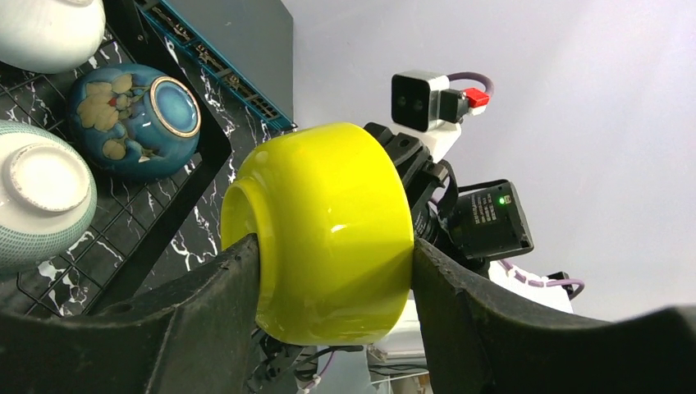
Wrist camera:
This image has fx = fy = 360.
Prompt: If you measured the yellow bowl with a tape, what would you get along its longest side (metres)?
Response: 0.09 m

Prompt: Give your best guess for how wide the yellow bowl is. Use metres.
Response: 0.06 m

